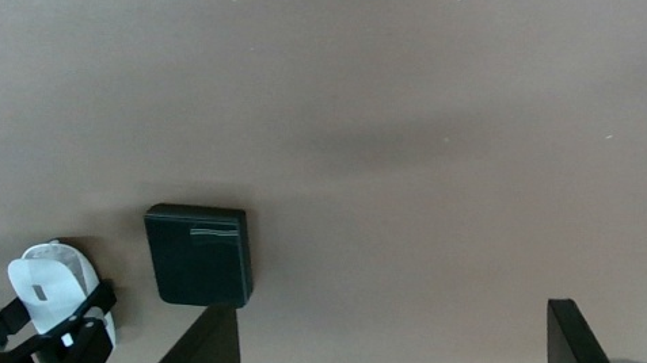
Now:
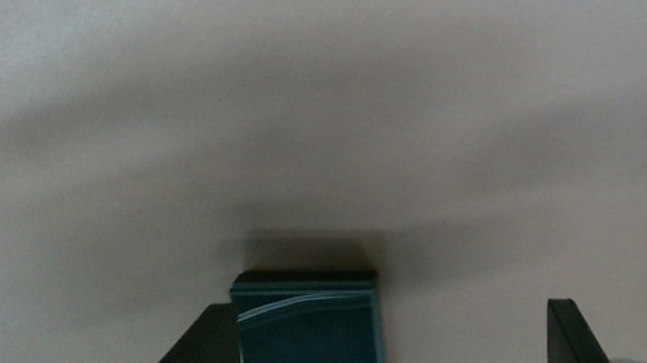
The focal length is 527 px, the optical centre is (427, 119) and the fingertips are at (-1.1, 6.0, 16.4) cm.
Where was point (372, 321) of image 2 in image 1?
[238, 244]
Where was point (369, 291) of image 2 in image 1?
[236, 224]
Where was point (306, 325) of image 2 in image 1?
[197, 245]
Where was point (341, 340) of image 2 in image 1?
[218, 254]
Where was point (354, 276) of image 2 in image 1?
[228, 213]
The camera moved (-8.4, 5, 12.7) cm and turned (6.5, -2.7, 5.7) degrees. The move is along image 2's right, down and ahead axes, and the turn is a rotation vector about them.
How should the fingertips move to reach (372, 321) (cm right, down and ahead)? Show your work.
In image 1: (238, 244)
Lens distortion: small
With the camera's turn undone = (238, 244) rotated by (-6.5, 2.7, -5.7) degrees = (276, 324)
Parallax in x = 276 - 372 = -96 px
Pixels from centre = 276 - 427 = -151 px
Depth = (focal length · move right - pixels from centre · move ahead) / parallax = (527 · (-8.4) - (-151) · 12.7) / (-96) = (-4426.8 - (-1917.7)) / (-96) = -2509.1 / (-96) = 26.1 cm
Right of the camera = (x - centre x) · depth / focal length = (372 - 427) · 26.1 / 527 = -2.7 cm
Down from the camera = (y - centre y) · depth / focal length = (321 - 119) · 26.1 / 527 = 10.0 cm
Offset = (right, down, depth) - fingertips = (-2.7, 10.0, 26.1) - (-1.1, 6.0, 16.4) = (-1.6, 4.0, 9.7) cm
Between the fingers? no
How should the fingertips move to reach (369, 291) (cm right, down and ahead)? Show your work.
In image 1: (236, 224)
Lens distortion: small
With the camera's turn undone = (236, 224) rotated by (-6.5, 2.7, -5.7) degrees = (273, 303)
Parallax in x = 273 - 369 = -96 px
Pixels from centre = 273 - 427 = -154 px
Depth = (focal length · move right - pixels from centre · move ahead) / parallax = (527 · (-8.4) - (-154) · 12.7) / (-96) = (-4426.8 - (-1955.8)) / (-96) = -2471 / (-96) = 25.7 cm
Right of the camera = (x - centre x) · depth / focal length = (369 - 427) · 25.7 / 527 = -2.8 cm
Down from the camera = (y - centre y) · depth / focal length = (291 - 119) · 25.7 / 527 = 8.4 cm
Offset = (right, down, depth) - fingertips = (-2.8, 8.4, 25.7) - (-1.1, 6.0, 16.4) = (-1.7, 2.4, 9.3) cm
Between the fingers? no
